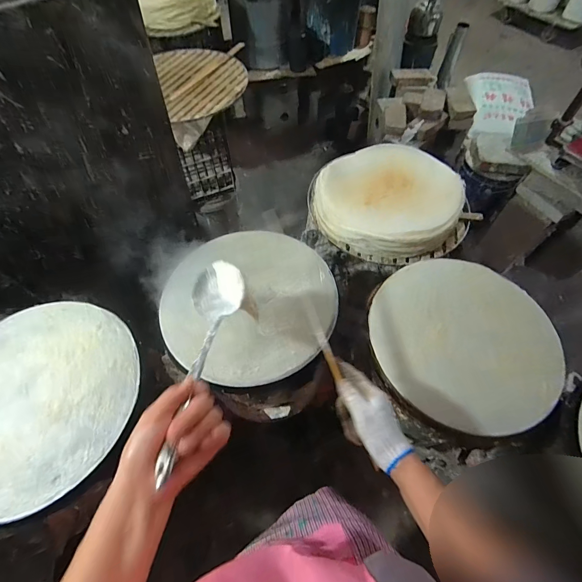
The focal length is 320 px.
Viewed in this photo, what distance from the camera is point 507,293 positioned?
0.734m

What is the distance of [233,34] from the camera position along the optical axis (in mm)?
1970

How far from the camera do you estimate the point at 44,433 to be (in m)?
0.564

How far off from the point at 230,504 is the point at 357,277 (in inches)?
39.54

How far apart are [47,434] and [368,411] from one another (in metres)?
0.550

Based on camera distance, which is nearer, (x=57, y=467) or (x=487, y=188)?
(x=57, y=467)

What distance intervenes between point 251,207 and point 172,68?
899 mm

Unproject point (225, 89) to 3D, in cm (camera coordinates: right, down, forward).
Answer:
(-24.0, -73.8, 118.5)

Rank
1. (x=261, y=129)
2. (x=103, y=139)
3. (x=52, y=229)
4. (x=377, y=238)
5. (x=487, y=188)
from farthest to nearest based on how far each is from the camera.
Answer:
(x=261, y=129)
(x=487, y=188)
(x=52, y=229)
(x=103, y=139)
(x=377, y=238)

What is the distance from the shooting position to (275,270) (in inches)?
29.02

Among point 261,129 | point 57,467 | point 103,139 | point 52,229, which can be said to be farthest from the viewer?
point 261,129

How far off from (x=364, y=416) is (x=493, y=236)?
5.630 feet

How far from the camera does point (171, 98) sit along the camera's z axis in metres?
1.157

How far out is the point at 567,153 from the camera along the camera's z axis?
136.9 cm

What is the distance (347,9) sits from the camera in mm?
2036

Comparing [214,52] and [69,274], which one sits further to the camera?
[214,52]

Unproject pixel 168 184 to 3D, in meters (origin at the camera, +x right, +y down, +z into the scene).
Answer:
(-0.450, -0.391, 1.186)

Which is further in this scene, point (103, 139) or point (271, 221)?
point (271, 221)

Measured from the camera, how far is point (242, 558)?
0.299 m

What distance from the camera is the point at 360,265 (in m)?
1.210

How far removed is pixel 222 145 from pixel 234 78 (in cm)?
24.7

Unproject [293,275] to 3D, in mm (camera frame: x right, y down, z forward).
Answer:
(6, -36, 736)

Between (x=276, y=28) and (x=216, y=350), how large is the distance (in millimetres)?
2132
